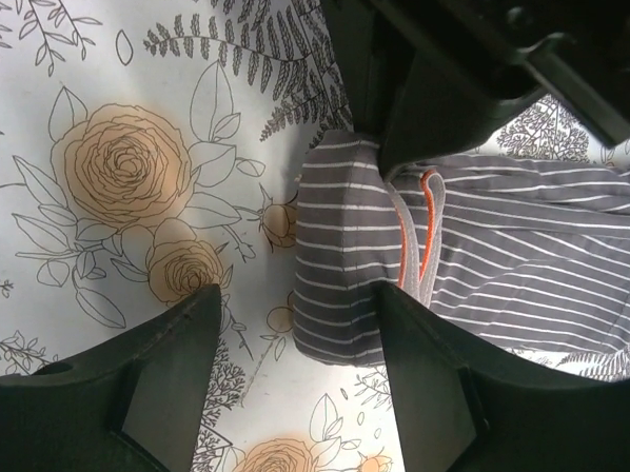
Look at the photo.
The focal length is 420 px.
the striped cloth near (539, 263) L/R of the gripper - Right
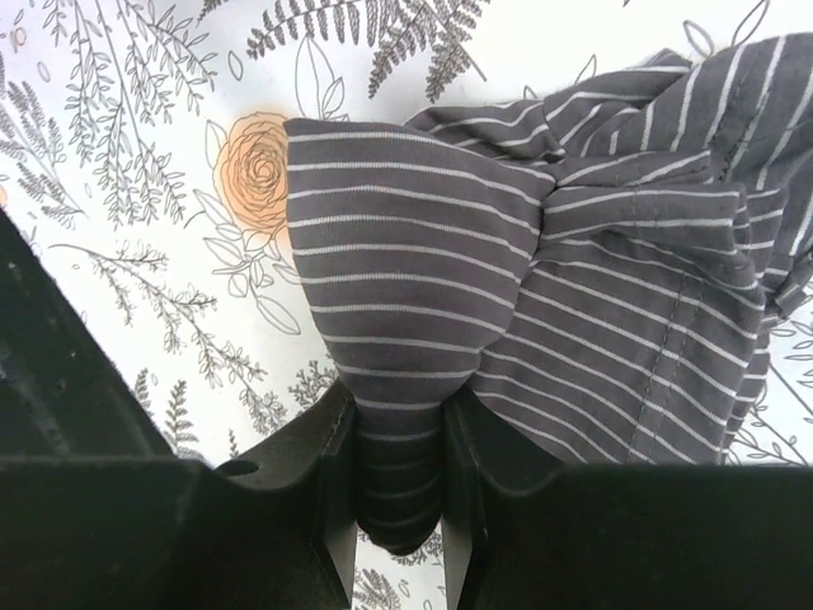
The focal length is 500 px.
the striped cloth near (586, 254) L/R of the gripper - Right
